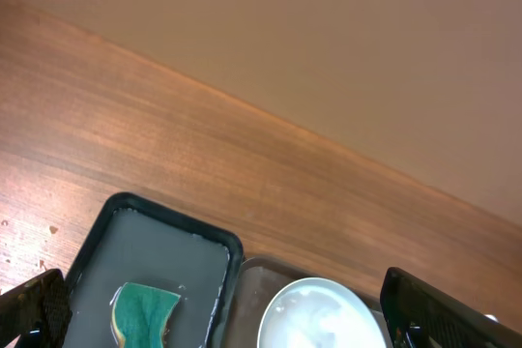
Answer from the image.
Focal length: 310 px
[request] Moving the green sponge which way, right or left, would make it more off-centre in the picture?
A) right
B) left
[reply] B)
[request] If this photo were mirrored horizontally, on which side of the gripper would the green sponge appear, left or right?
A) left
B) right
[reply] B)
